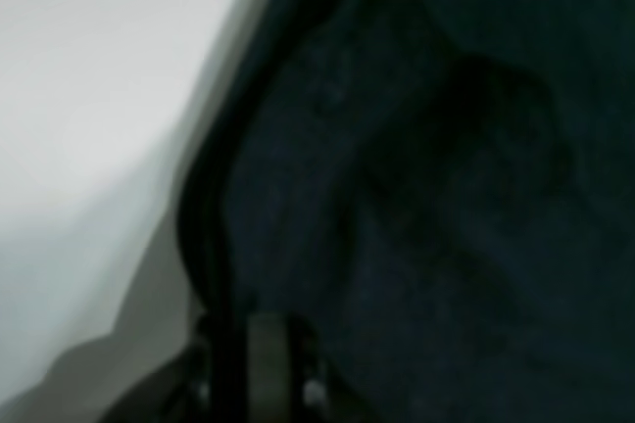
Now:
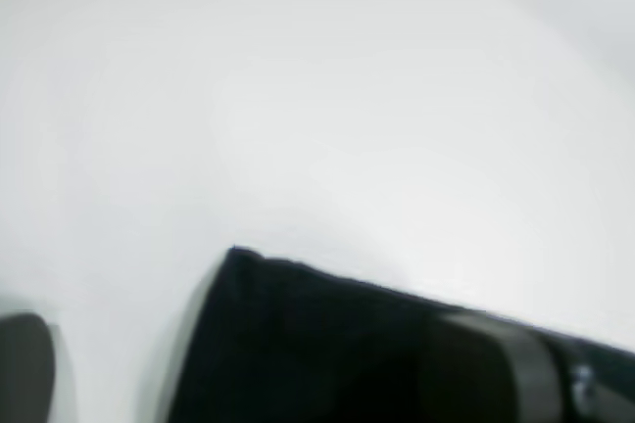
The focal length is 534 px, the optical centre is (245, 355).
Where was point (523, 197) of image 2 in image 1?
out of view
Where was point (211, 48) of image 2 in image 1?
out of view
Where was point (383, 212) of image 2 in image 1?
out of view
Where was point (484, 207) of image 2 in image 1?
out of view
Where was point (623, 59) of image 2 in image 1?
out of view
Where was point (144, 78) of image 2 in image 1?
out of view
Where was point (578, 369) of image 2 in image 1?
on the gripper
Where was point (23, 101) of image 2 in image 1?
out of view
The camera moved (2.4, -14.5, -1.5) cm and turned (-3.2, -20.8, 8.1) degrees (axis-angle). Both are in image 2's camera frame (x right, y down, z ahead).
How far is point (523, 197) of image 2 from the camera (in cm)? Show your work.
Same point in image 1: out of view, so can't triangulate
Estimated depth ≈ 11.9 cm
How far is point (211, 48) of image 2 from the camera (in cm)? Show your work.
Same point in image 1: out of view, so can't triangulate
Estimated depth ≈ 11.5 cm
